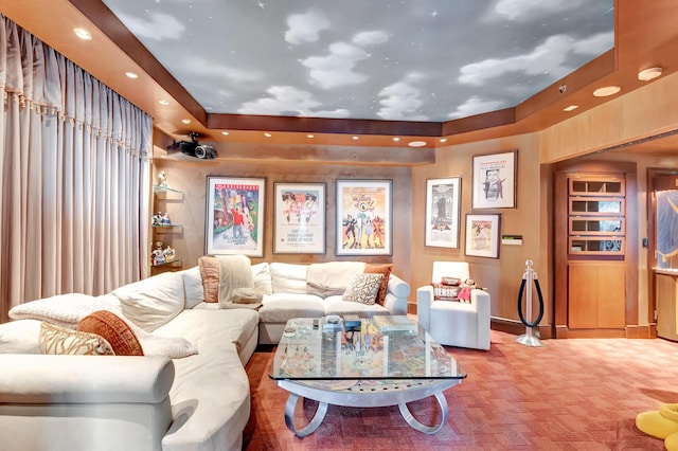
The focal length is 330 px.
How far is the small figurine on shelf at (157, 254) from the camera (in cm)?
450.4
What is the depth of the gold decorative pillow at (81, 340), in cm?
159.5
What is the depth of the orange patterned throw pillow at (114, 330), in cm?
172.0
